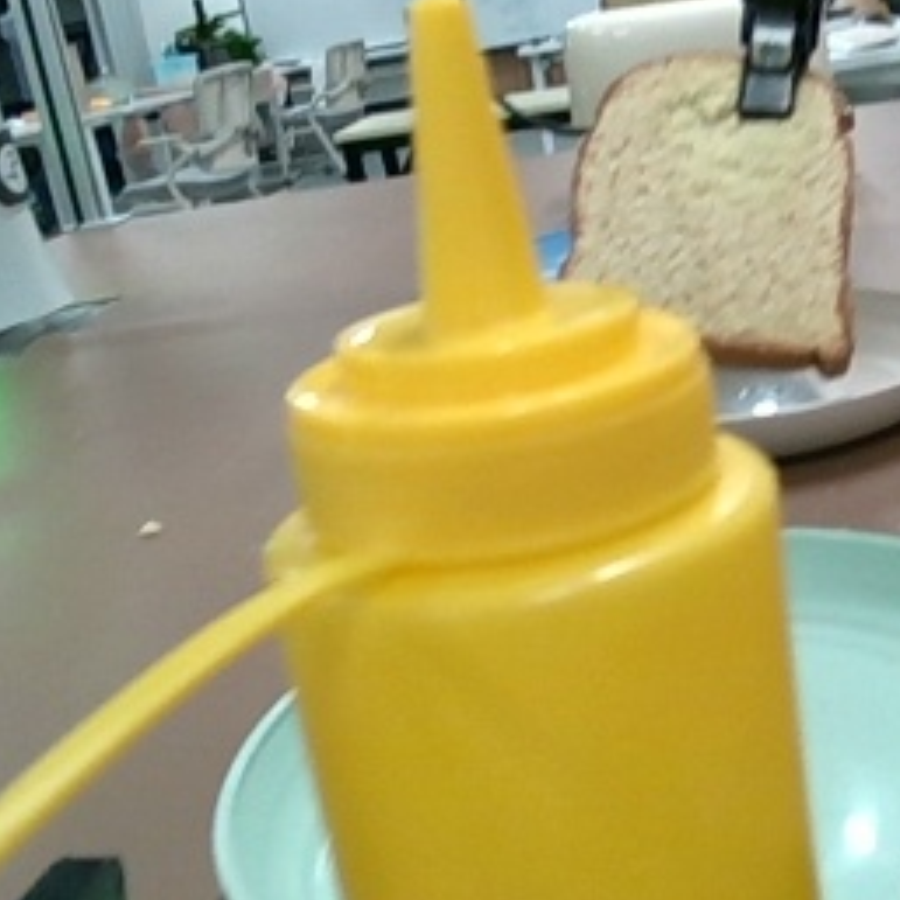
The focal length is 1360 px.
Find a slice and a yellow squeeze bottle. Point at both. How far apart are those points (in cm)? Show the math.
Slice: at (705, 208), depth ~ 53.7 cm
Yellow squeeze bottle: at (551, 705), depth ~ 10.8 cm
Difference across the image ~ 10.9 cm
Depth difference = 53.7 - 10.8 = 42.9 cm
Distance = sqrt(difference across the image**2 + depth difference**2) = sqrt(10.9**2 + 42.9**2) = 44.3 cm
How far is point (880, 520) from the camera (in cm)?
44.8
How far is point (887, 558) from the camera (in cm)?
36.4
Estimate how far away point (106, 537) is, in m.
0.543
